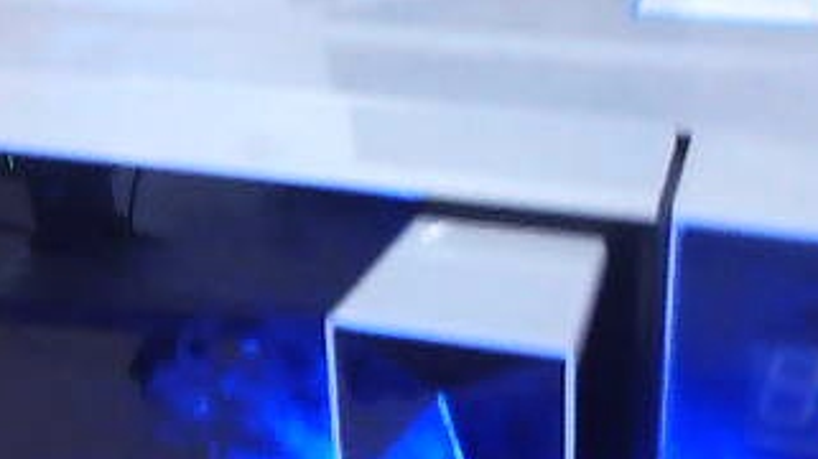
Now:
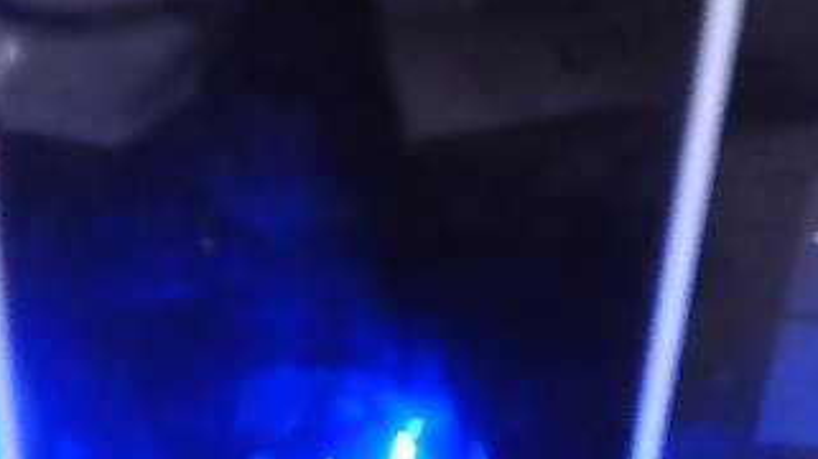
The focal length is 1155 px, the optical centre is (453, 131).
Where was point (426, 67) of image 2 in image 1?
[479, 442]
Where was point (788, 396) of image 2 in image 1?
out of view
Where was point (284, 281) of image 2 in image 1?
out of view
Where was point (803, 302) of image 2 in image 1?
out of view
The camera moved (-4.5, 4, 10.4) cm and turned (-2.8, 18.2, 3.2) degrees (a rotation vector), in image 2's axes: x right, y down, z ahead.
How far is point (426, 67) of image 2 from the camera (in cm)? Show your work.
Same point in image 1: (479, 442)
Lens distortion: small
Without the rotation = (479, 442) rotated by (2.8, -18.2, -3.2) degrees = (121, 402)
Parallax in y = 402 - 67 = 335 px
Pixels from centre = 402 - 131 = 271 px
Depth = (focal length * move down - pixels from centre * move ahead) / parallax = (1155 * 4 - 271 * 10.4) / 335 = (4620 - 2818.4) / 335 = 1801.6 / 335 = 5.4 cm
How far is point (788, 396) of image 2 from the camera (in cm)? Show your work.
Same point in image 1: out of view, so can't triangulate
Depth ≈ 10.7 cm
